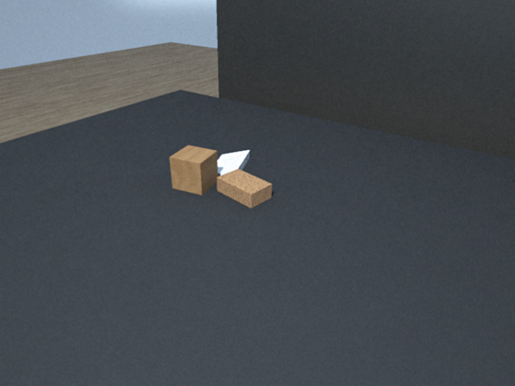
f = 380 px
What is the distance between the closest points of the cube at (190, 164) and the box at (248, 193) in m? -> 0.015m
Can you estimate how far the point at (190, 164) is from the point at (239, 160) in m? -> 0.116m
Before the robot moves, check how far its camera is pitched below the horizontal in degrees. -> 29°
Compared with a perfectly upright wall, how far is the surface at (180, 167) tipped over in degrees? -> 0°
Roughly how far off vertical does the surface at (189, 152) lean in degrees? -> 90°
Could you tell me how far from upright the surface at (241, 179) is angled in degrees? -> 90°
